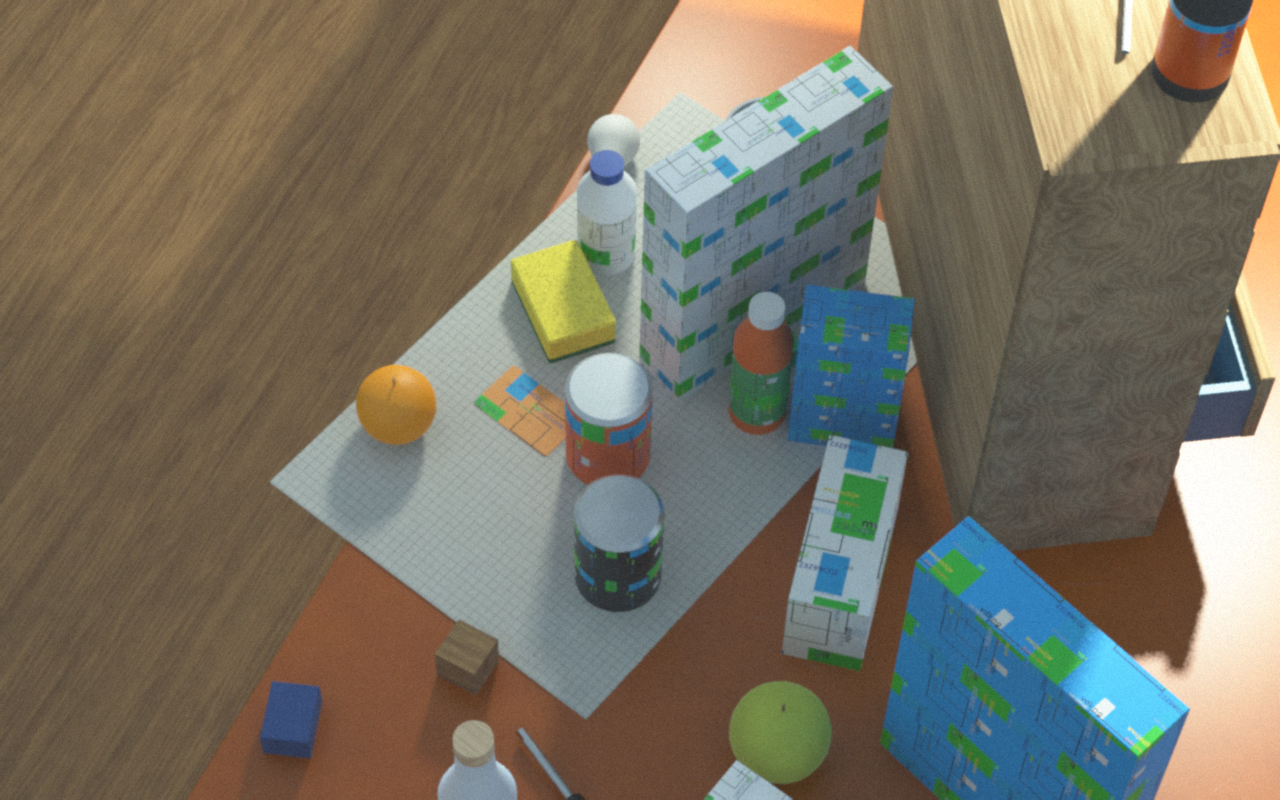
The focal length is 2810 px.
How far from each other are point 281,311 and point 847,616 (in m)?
1.38

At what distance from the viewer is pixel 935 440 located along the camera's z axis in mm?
2467

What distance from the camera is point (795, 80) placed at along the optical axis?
232.9 cm

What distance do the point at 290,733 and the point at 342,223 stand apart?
137.1 cm

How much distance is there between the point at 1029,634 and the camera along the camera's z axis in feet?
6.64

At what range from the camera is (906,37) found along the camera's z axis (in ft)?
7.90

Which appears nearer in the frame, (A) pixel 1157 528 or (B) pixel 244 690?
(A) pixel 1157 528

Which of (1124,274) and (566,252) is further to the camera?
(566,252)

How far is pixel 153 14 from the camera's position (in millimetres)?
3733

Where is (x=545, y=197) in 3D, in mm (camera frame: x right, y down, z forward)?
(-120, -258, 3578)

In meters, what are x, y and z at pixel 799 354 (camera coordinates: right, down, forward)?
(0.133, -0.038, 2.352)

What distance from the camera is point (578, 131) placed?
11.932ft

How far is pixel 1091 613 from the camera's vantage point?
2.38 m

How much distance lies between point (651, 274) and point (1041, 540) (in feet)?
1.32

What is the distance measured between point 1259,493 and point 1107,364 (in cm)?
33.8

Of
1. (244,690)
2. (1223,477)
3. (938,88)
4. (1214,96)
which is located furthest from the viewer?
(244,690)

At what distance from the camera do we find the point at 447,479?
96.06 inches

